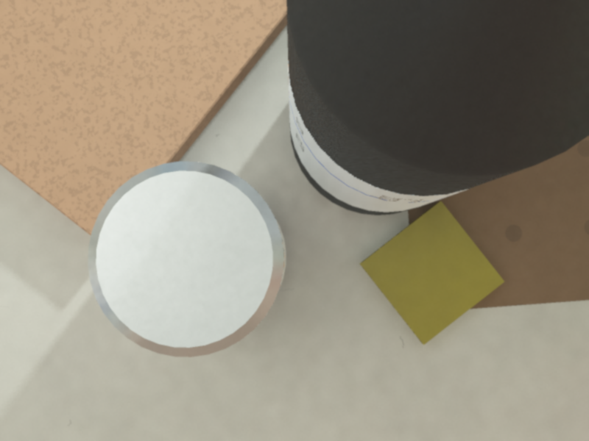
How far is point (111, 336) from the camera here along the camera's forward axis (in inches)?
17.25

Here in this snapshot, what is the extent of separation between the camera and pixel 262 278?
0.329 metres

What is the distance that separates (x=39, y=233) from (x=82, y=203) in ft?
0.122

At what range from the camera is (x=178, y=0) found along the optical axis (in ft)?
1.383

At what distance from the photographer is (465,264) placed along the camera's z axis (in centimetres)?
43.3

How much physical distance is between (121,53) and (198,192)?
12.3 centimetres

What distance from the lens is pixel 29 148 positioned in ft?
1.375

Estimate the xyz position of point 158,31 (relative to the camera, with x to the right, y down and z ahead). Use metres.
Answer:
(-0.065, -0.090, 0.421)

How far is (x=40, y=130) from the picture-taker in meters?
0.419

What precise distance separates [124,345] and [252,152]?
115 mm

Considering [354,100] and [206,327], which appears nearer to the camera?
[354,100]

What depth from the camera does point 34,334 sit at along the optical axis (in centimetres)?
43.8

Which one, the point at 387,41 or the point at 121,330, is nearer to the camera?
the point at 387,41

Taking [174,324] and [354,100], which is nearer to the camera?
[354,100]

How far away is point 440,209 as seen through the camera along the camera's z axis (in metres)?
0.434

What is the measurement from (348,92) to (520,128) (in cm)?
3.9

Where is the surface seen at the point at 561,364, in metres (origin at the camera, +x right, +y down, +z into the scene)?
(0.132, 0.071, 0.438)
